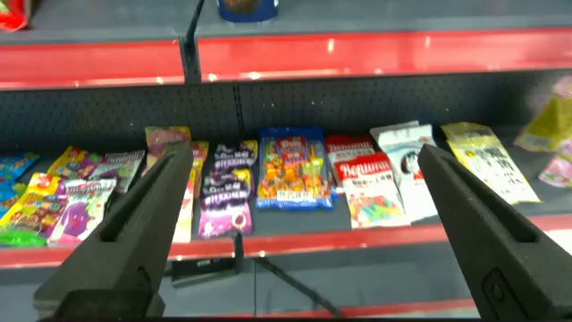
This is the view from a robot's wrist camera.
Looking at this photo, what's the depth of the candy bags at (290, 170)? I need it in centimetres. Return JSON.
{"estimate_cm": 64.1}

What depth would a depth sensor at the camera report for pixel (492, 125)? I need it in centimetres. Return JSON.
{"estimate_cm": 79.9}

If I'm looking through this camera, how far away is pixel (75, 187)? I need it in centimetres. Return JSON.
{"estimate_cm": 62.8}

Kindly provide the distance between the candy bags at (290, 170) and pixel (223, 59). I need it in centimetres. Return JSON.
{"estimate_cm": 38.2}

Which is closer to where the photo was taken from, pixel (223, 59) or pixel (225, 140)? Return JSON.
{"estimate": "pixel (223, 59)"}

Pixel (121, 97) — depth? I need it in centimetres. Return JSON.
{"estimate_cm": 64.9}

Between pixel (75, 187) and pixel (399, 266), what's the distance? I need it in centimetres. Return JSON.
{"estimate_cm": 92.1}

